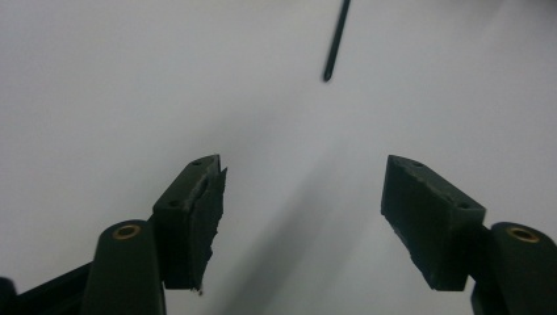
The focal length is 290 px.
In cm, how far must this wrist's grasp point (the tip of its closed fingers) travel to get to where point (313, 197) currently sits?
5.5

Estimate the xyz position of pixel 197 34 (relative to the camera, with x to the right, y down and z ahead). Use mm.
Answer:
(-61, -93, 214)

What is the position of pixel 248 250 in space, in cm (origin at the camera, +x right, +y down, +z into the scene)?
(-1.6, 4.9, 15.0)

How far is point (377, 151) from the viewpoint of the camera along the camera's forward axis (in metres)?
0.181

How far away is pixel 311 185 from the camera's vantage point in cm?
16.8

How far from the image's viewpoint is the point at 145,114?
182 mm

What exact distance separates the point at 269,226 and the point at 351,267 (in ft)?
0.157

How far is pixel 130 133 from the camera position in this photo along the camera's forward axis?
17.5cm

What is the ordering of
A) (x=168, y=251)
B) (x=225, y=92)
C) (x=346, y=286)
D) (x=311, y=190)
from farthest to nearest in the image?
(x=225, y=92)
(x=311, y=190)
(x=346, y=286)
(x=168, y=251)

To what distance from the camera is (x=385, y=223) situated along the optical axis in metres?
0.161

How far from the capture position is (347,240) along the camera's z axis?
0.510 feet

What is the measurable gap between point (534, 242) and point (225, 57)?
19.6 cm

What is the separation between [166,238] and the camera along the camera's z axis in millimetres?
70

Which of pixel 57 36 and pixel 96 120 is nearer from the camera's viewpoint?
pixel 96 120

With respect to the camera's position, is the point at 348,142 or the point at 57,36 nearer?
the point at 348,142

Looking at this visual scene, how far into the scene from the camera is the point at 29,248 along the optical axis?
0.143 m

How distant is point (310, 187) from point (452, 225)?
0.333 ft

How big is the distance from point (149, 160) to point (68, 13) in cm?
14.7

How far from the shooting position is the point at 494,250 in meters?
0.062

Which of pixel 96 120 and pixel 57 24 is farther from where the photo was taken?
pixel 57 24

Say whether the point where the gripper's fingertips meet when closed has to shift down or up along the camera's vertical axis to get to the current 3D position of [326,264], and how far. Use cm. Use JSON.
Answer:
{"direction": "down", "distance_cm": 4.9}

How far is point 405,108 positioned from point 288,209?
0.361 feet

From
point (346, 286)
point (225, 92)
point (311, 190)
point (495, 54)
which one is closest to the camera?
point (346, 286)

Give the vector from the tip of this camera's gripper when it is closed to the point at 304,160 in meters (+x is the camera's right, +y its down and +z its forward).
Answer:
(0.006, -0.006, 0.061)

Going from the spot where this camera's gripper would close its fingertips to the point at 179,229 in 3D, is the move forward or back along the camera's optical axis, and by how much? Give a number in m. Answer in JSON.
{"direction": "back", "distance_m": 0.044}

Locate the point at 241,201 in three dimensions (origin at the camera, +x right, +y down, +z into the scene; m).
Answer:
(-0.021, 0.025, 0.161)

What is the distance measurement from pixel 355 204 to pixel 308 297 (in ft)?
0.187
